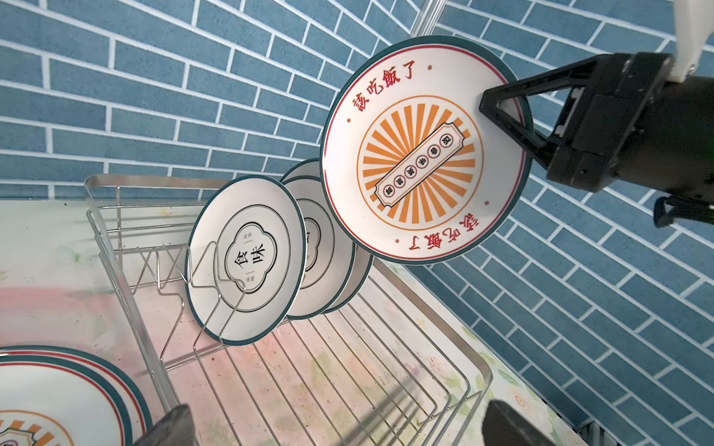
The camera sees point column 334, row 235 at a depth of 37.3 centimetres.
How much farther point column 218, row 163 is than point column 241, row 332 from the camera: 26.2 centimetres.
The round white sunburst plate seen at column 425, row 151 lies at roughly 27.2 centimetres from the camera.
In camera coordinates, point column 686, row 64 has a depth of 14.4 centimetres.
